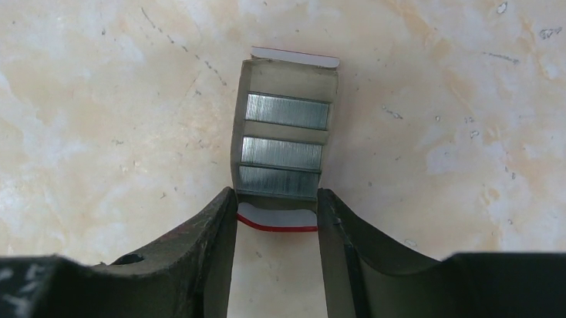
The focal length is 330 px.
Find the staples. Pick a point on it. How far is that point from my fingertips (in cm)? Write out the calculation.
Where the fingertips would meet: at (280, 194), depth ≈ 14.9 cm
Staples: at (284, 153), depth ≈ 14.1 cm
Ahead = object depth - fingertip depth = 14.1 - 14.9 = -0.8 cm
Right of the fingertips ≈ 0.2 cm
Down from the fingertips ≈ -1.8 cm
Distance = √(ahead² + right² + down²) = √((-0.8)² + 0.2² + (-1.8)²) = 2.0 cm
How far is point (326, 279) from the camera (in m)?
0.116
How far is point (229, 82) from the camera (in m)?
0.148
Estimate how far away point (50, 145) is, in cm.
14.8
